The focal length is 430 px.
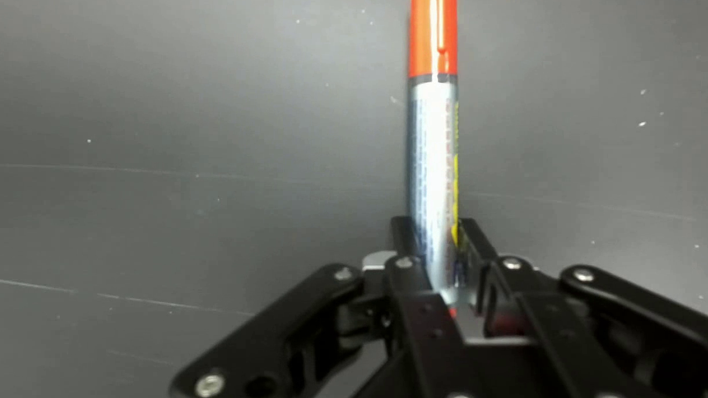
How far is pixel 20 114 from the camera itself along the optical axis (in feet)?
0.66

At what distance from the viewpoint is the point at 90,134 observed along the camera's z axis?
19.8cm

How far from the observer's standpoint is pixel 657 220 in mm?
179

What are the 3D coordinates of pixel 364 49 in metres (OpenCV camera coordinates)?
(0.005, -0.065, 0.185)

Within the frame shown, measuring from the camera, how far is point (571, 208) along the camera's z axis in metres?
0.18

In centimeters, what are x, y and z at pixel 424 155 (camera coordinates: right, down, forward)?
(2.7, -1.7, 16.3)

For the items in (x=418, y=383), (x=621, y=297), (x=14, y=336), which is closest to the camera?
(x=418, y=383)

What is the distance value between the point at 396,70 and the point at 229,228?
10.3 centimetres

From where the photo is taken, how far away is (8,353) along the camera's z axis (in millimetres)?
207

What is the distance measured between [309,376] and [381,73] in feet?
0.42

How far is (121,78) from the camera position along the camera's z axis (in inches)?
7.69

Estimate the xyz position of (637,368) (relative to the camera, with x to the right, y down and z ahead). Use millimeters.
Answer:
(71, 42, 105)

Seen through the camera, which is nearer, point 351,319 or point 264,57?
point 351,319

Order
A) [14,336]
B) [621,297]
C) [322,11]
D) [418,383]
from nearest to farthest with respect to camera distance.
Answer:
1. [418,383]
2. [621,297]
3. [322,11]
4. [14,336]

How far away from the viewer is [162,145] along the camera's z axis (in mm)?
195

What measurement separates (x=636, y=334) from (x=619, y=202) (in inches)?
3.61

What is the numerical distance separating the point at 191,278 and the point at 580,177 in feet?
0.58

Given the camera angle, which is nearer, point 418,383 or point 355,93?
point 418,383

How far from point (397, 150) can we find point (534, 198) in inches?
2.45

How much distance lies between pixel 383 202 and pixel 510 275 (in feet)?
0.25

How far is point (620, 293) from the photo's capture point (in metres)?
0.11

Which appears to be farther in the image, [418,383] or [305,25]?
[305,25]

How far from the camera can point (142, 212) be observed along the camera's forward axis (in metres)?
0.20
